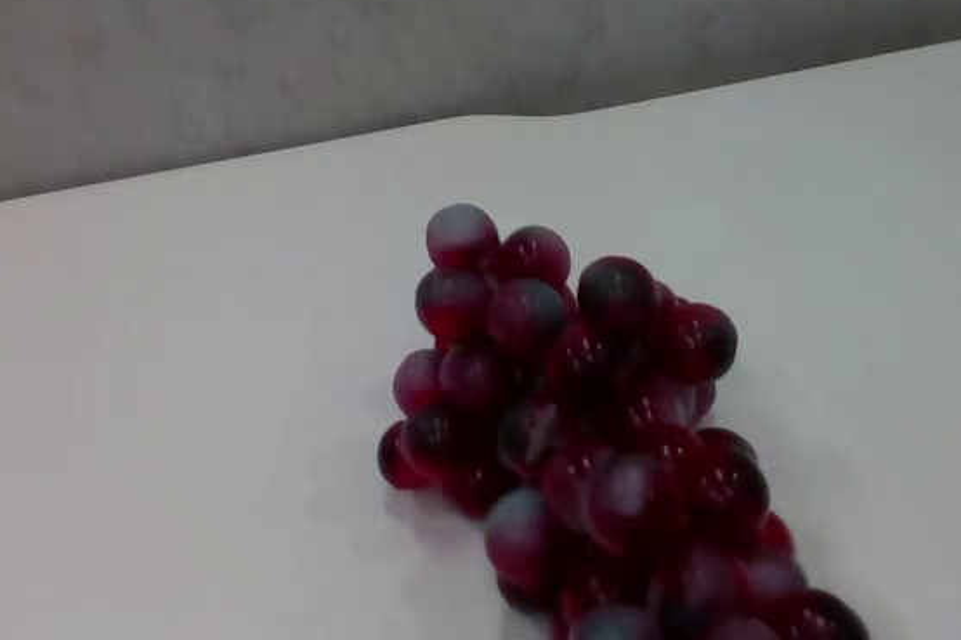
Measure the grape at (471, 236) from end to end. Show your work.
Physical span ≈ 1.7 cm
Edge pixels: (425, 236), (498, 236)
Span in the image = 498 − 425 = 73 px
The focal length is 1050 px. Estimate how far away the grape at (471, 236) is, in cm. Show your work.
Distance = focal length × physical span ÷ span in the image = 1050 × 1.7 ÷ 73 = 24.5 cm
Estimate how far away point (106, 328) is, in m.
0.371
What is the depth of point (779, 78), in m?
0.475
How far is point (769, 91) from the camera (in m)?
0.464
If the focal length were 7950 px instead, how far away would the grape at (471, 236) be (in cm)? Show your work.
Distance = focal length × physical span ÷ span in the image = 7950 × 1.7 ÷ 73 = 185.1 cm
